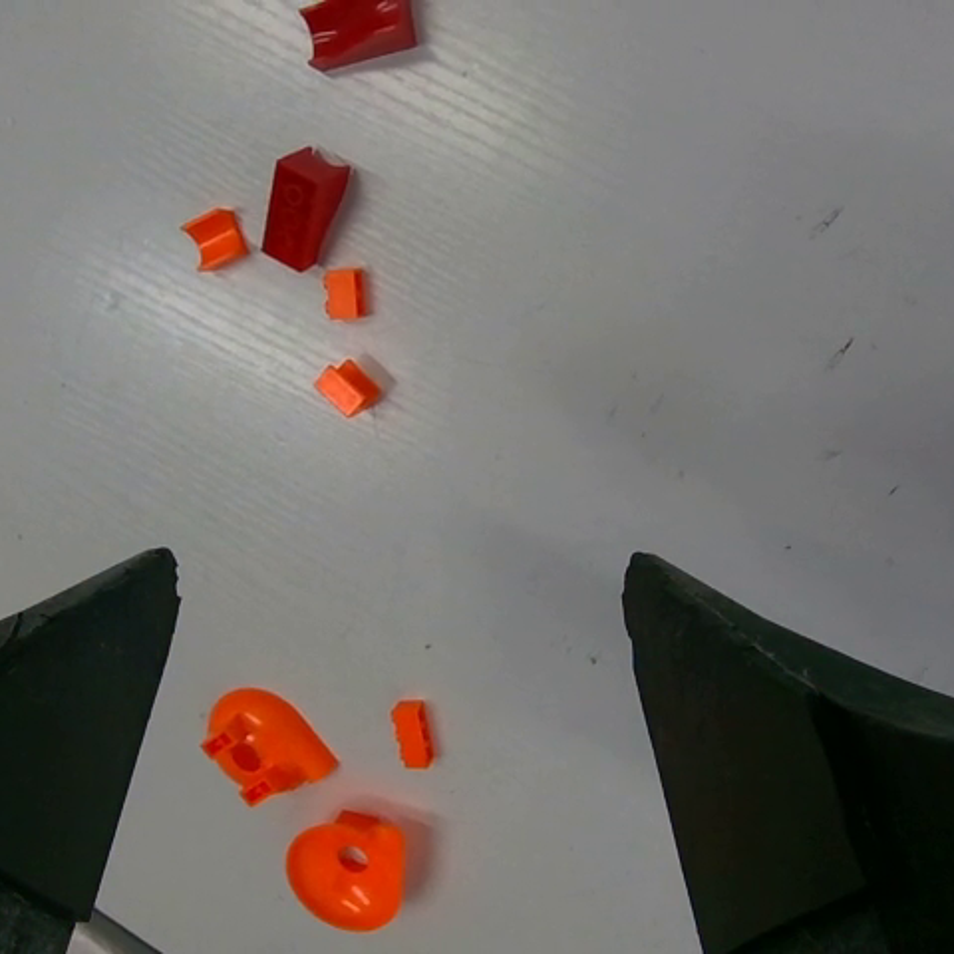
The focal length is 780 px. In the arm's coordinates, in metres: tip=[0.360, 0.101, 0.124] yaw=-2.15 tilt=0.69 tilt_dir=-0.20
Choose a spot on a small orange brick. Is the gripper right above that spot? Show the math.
Small orange brick: at (350, 388)
Going straight down, the gripper lands at: (513, 449)
Offset right in the image ≈ -0.050 m
Offset up in the image ≈ 0.020 m
Image right, in the arm's axes = (cos(yaw), sin(yaw)) = (cos(-2.15), sin(-2.15)) = (-0.547, -0.837)
Image up, in the arm's axes = (-sin(yaw), cos(yaw)) = (0.837, -0.547)
Move = offset right × image right + offset up × image up = -0.050 × (-0.547, -0.837) + 0.020 × (0.837, -0.547) = (0.044, 0.031) m
Goal = tip + move = (0.360, 0.101) + (0.044, 0.031) = (0.404, 0.132) m
Distance to move = √(0.044² + 0.031²) = 0.054 m
Lined up (within 0.02 m)? 0.054 ≥ 0.02, so no
